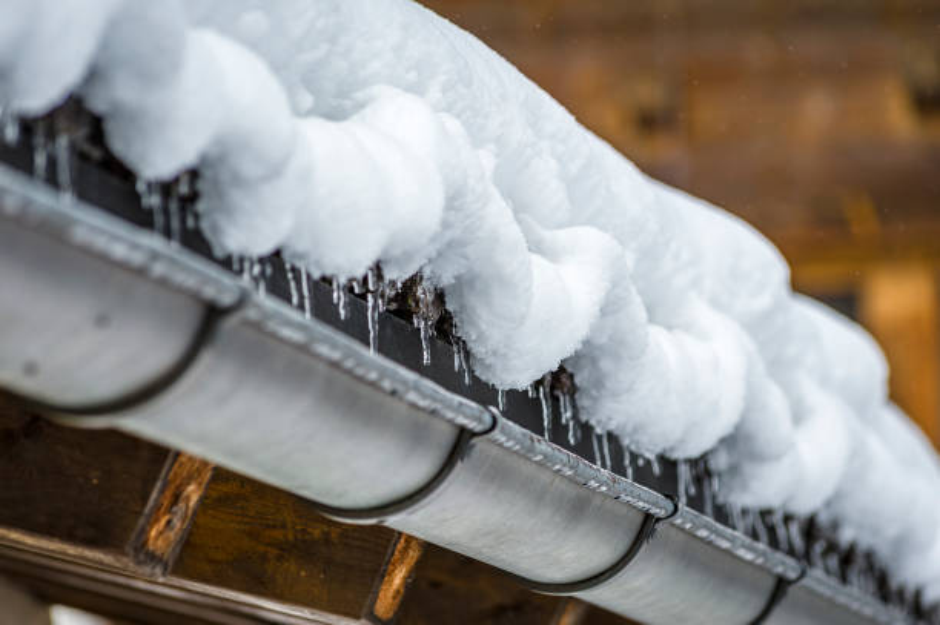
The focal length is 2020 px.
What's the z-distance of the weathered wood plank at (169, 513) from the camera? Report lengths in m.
around 2.53 m
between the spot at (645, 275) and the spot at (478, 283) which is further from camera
the spot at (645, 275)
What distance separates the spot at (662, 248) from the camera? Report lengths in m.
around 2.85 m
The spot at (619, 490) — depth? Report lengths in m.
around 2.52 m
